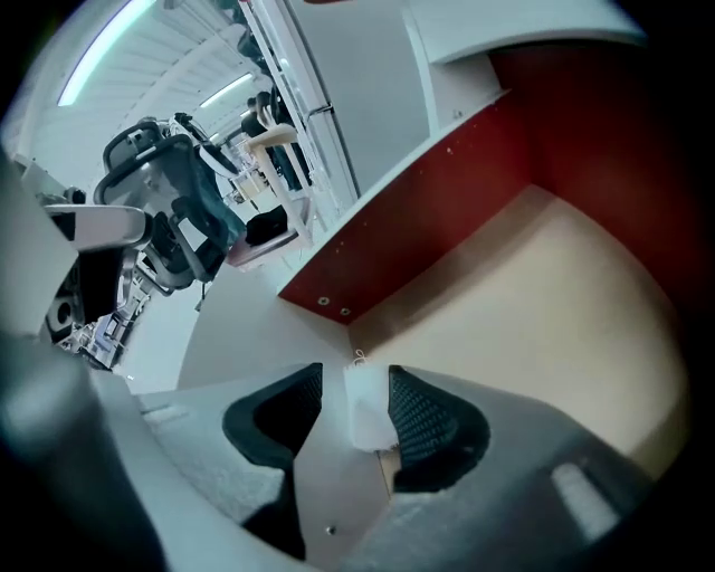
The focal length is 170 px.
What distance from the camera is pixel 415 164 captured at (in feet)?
0.329

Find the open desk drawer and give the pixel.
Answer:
(559,302)

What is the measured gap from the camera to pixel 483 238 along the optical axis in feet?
0.464

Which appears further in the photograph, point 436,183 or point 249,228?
point 249,228

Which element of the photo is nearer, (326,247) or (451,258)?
(326,247)

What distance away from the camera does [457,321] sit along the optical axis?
0.452 ft

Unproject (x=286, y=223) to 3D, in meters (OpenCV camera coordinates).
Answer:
(-0.221, -0.201, 0.523)

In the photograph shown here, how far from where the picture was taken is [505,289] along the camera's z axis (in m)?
0.116

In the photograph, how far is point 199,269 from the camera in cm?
70.4

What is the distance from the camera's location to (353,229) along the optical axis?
0.129m

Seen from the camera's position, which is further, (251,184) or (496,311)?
(251,184)

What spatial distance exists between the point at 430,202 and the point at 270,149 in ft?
10.339

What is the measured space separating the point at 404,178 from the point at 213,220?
3.735 feet

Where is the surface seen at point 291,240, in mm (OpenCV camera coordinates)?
(-189, -133, 489)

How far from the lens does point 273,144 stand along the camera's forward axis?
0.328 m

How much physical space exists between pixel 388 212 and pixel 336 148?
1.301 feet

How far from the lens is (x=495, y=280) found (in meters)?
0.124

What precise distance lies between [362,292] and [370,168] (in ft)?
1.384
